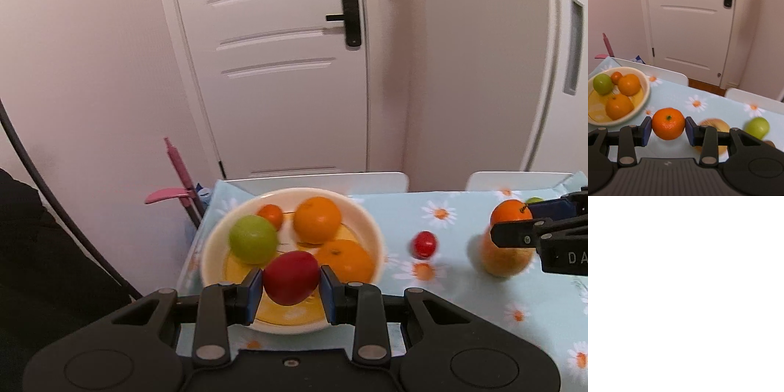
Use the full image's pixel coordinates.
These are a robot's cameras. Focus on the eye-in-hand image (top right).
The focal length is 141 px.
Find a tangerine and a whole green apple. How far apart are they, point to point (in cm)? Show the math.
Tangerine: pixel (668, 124), depth: about 13.2 cm
Whole green apple: pixel (757, 128), depth: about 22.8 cm
Difference in the image plane: about 18.4 cm
Depth difference = 22.8 - 13.2 = 9.6 cm
Total distance = sqrt(difference in the image plane^2 + depth difference^2) = sqrt(18.4^2 + 9.6^2) = 20.8 cm
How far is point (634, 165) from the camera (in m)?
0.06
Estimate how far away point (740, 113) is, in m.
0.30
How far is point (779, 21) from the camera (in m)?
0.38
